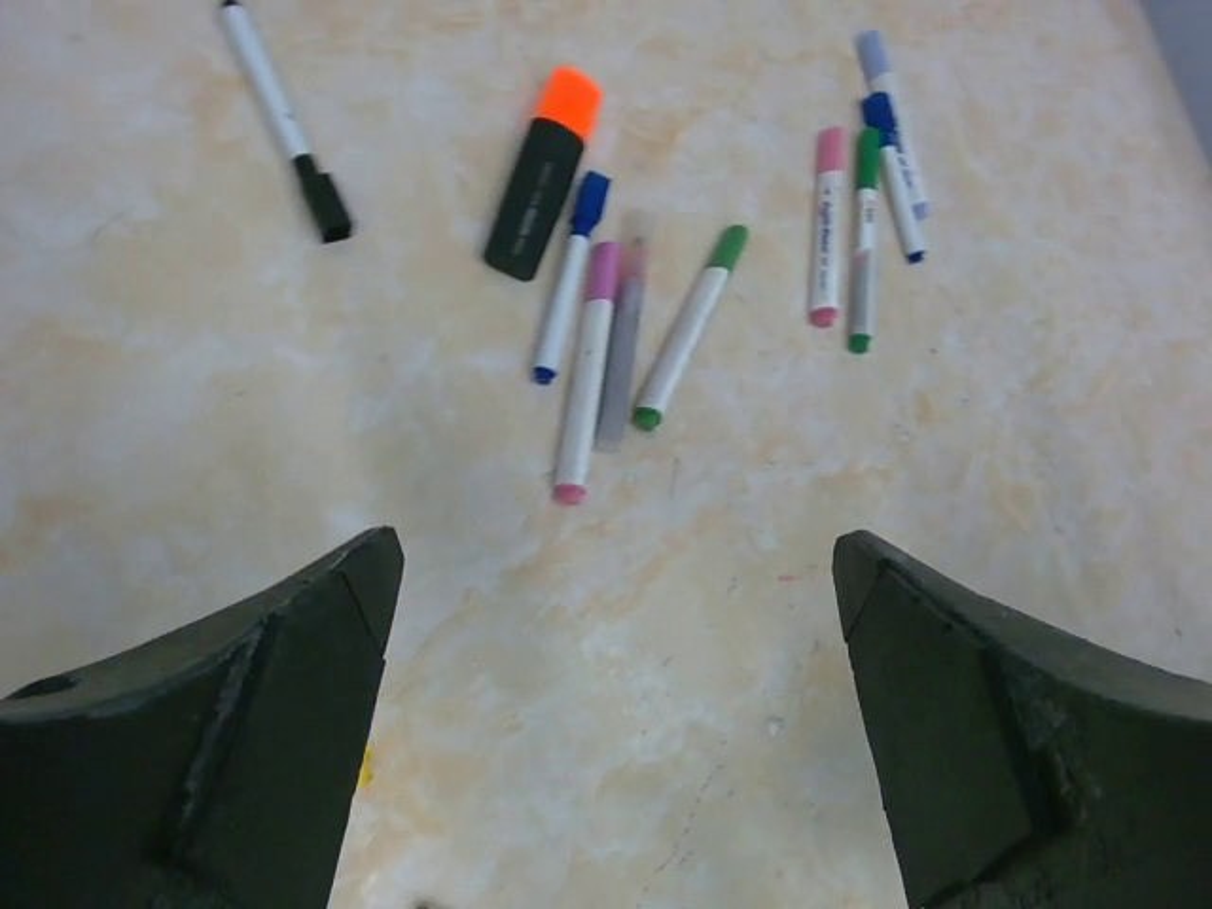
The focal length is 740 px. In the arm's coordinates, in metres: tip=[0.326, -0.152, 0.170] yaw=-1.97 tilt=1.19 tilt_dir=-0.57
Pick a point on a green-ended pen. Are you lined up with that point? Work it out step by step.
Green-ended pen: at (695, 311)
Where the gripper would land, going straight down: (473, 610)
Gap right in the image: about 0.096 m
Gap up in the image: about 0.140 m
Image right, in the arm's axes = (cos(yaw), sin(yaw)) = (cos(-1.97), sin(-1.97)) = (-0.389, -0.921)
Image up, in the arm's axes = (-sin(yaw), cos(yaw)) = (0.921, -0.389)
Move = gap right * image right + gap up * image up = 0.096 * (-0.389, -0.921) + 0.140 * (0.921, -0.389) = (0.092, -0.143) m
Target = tip + move = (0.326, -0.152) + (0.092, -0.143) = (0.418, -0.295) m
Distance to move = sqrt(0.092^2 + (-0.143)^2) = 0.170 m
Lined up (within 0.02 m)? 0.170 >= 0.02, so no
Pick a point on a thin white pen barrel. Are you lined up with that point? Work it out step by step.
Thin white pen barrel: at (595, 317)
Where the gripper would land, going straight down: (473, 610)
Gap right in the image: about 0.045 m
Gap up in the image: about 0.128 m
Image right, in the arm's axes = (cos(yaw), sin(yaw)) = (cos(-1.97), sin(-1.97)) = (-0.389, -0.921)
Image up, in the arm's axes = (-sin(yaw), cos(yaw)) = (0.921, -0.389)
Move = gap right * image right + gap up * image up = 0.045 * (-0.389, -0.921) + 0.128 * (0.921, -0.389) = (0.100, -0.091) m
Target = tip + move = (0.326, -0.152) + (0.100, -0.091) = (0.426, -0.243) m
Distance to move = sqrt(0.100^2 + (-0.091)^2) = 0.135 m
Lined up (within 0.02 m)? 0.135 >= 0.02, so no
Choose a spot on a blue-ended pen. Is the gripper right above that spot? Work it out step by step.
Blue-ended pen: at (591, 197)
Where the gripper would land, going straight down: (473, 610)
Gap right in the image: about 0.041 m
Gap up in the image: about 0.184 m
Image right, in the arm's axes = (cos(yaw), sin(yaw)) = (cos(-1.97), sin(-1.97)) = (-0.389, -0.921)
Image up, in the arm's axes = (-sin(yaw), cos(yaw)) = (0.921, -0.389)
Move = gap right * image right + gap up * image up = 0.041 * (-0.389, -0.921) + 0.184 * (0.921, -0.389) = (0.154, -0.109) m
Target = tip + move = (0.326, -0.152) + (0.154, -0.109) = (0.480, -0.261) m
Distance to move = sqrt(0.154^2 + (-0.109)^2) = 0.189 m
Lined up (within 0.02 m)? 0.189 >= 0.02, so no
